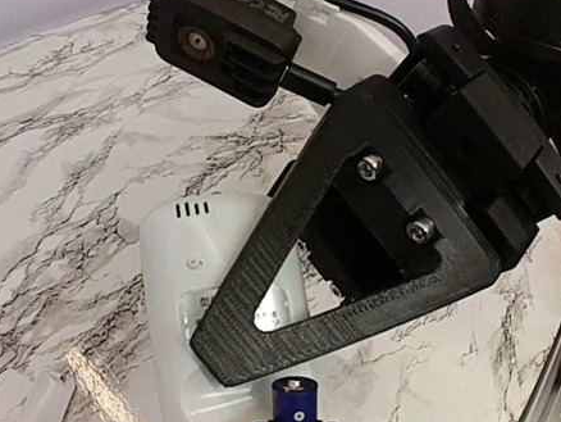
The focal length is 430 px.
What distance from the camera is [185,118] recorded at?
427 mm

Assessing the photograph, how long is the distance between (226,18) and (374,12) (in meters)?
0.051

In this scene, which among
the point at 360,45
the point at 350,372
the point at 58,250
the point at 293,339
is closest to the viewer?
the point at 293,339

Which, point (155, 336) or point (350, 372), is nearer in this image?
point (155, 336)

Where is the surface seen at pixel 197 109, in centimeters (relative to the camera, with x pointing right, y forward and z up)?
(-8.7, 43.9, 10.6)

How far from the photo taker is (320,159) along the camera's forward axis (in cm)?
10.9

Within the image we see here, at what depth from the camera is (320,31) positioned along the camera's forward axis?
0.468 feet

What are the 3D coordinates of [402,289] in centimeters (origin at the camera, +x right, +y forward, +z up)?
(3.0, 10.3, -1.9)

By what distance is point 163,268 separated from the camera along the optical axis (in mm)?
109

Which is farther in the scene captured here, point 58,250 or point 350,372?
point 58,250

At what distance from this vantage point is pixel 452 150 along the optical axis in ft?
0.363

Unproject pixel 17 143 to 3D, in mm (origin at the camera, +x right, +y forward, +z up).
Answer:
(-257, 367, 67)

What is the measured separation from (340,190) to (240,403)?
6.4 centimetres

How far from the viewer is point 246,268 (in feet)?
0.331

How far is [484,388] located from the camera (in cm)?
28.2

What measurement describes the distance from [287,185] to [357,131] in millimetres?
23

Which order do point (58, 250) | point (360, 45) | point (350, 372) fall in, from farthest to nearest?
point (58, 250), point (350, 372), point (360, 45)

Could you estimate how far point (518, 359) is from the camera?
302 mm

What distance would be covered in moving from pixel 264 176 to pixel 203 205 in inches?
10.86

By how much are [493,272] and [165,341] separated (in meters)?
0.087

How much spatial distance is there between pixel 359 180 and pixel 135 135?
1.090 feet

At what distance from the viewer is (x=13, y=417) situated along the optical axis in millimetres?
215

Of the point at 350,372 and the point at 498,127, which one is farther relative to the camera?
the point at 350,372
